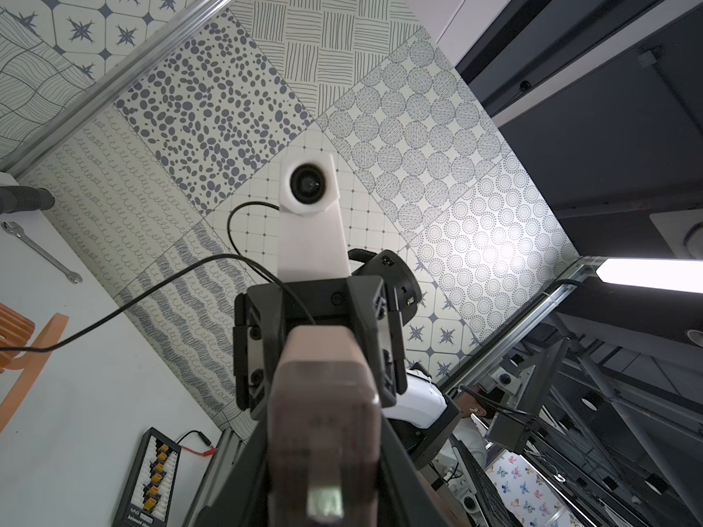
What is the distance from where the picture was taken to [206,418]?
642 mm

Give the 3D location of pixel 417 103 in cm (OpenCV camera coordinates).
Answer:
(15.0, -35.2, 70.7)

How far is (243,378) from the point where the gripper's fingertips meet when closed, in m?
0.096

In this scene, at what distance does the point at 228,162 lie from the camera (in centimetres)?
66.5

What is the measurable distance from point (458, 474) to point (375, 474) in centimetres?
83.6

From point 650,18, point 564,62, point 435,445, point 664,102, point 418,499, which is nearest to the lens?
point 418,499

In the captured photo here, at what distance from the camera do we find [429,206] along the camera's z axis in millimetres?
726

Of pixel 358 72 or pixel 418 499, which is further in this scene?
pixel 358 72

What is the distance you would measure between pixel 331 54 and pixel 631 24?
191.4 centimetres

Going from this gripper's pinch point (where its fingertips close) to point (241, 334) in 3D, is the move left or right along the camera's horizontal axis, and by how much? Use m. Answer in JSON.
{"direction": "left", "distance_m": 0.059}

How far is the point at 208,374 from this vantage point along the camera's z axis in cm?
67.9

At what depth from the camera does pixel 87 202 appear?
62.3cm

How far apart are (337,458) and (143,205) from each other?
769 mm

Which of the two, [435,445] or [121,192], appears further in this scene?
[121,192]

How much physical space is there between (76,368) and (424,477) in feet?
2.450

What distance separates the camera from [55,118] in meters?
0.578

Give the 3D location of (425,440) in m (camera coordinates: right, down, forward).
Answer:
(0.102, 0.236, 0.441)

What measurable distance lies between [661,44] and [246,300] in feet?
8.006

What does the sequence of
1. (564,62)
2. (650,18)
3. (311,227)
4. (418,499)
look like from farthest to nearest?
1. (564,62)
2. (650,18)
3. (311,227)
4. (418,499)

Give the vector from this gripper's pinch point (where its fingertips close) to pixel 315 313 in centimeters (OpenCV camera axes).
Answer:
(-1.2, -2.2, 7.3)

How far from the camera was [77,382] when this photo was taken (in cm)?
41.9

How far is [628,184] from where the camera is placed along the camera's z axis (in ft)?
7.111

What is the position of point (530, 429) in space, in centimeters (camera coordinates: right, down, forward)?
(30.5, 27.0, 55.6)

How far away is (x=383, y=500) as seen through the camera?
0.073m

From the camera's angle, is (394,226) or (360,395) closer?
(360,395)

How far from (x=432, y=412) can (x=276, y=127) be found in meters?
0.624

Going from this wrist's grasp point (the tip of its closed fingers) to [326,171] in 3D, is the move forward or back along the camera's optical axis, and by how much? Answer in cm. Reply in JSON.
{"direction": "forward", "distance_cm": 7.8}
